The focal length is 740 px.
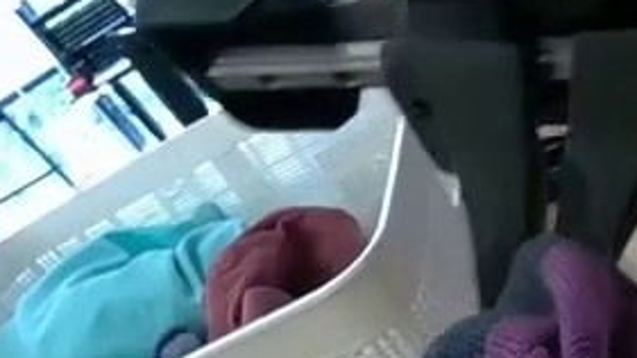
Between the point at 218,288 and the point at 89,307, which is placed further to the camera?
the point at 89,307

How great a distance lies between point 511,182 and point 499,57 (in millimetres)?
24

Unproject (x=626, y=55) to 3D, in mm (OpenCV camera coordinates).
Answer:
(59, -24, 137)

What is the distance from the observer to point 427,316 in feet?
0.801

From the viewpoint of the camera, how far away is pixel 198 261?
463 mm

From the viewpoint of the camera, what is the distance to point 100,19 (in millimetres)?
4516

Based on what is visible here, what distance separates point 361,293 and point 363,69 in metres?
0.074

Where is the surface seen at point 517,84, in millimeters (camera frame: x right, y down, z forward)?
(39, -19, 143)

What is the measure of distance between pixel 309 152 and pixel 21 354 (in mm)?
216

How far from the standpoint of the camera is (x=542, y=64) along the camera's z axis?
0.516 feet

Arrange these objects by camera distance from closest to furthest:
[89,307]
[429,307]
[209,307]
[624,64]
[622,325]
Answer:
1. [622,325]
2. [624,64]
3. [429,307]
4. [209,307]
5. [89,307]

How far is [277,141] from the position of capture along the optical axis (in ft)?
1.721

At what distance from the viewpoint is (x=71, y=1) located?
4536 mm

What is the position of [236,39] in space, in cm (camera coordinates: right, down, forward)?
(-1.7, -3.1, 18.2)

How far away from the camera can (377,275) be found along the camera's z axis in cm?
22.7

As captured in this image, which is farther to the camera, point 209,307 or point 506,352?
point 209,307

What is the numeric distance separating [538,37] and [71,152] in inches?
202.53

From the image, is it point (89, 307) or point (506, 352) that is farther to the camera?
point (89, 307)

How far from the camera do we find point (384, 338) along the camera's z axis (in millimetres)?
233

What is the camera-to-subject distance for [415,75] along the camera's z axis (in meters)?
0.152

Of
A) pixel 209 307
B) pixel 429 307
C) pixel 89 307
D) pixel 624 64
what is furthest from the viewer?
pixel 89 307

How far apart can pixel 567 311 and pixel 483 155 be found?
0.188 feet

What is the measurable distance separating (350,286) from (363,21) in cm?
8.1
